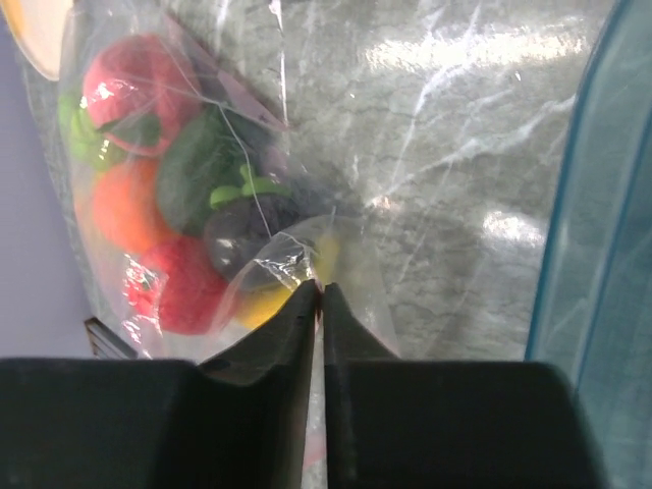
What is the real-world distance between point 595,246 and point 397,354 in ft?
0.42

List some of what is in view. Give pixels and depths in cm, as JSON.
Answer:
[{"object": "zip-top bag", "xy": [204, 183], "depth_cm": 25.2}, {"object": "food", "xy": [151, 206], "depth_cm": 25.7}]

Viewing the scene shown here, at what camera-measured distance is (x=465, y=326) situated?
0.21 metres

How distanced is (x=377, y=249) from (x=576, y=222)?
0.10 metres

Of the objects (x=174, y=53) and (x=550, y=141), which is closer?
(x=550, y=141)

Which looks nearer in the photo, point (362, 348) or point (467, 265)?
point (362, 348)

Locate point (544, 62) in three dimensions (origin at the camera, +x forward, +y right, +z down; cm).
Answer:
(15.0, 8.0, -6.8)

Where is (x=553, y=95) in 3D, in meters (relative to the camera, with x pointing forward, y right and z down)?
(0.152, 0.084, -0.056)

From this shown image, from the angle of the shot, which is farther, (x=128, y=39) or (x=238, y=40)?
(x=128, y=39)

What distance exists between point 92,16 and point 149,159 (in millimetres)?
137

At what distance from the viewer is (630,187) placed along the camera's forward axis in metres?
0.15

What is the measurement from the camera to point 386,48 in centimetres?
18.9

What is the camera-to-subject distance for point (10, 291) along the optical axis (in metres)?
0.60

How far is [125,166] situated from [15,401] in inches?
10.53

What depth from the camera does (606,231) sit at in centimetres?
15.5

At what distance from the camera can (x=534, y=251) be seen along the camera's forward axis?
17.5cm

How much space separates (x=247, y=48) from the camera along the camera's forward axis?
0.25m

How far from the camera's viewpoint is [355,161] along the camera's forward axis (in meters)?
0.22
